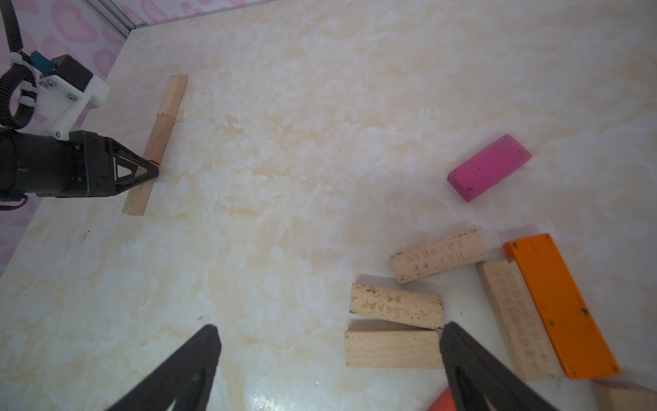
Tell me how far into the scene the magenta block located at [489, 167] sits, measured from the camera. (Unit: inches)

approximately 8.0 in

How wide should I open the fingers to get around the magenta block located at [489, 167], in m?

approximately 0.030 m

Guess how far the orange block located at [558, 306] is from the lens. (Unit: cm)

approximately 16.4 cm

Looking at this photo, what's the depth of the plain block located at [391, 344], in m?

approximately 0.188 m

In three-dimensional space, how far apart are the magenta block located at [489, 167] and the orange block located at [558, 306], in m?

approximately 0.109 m

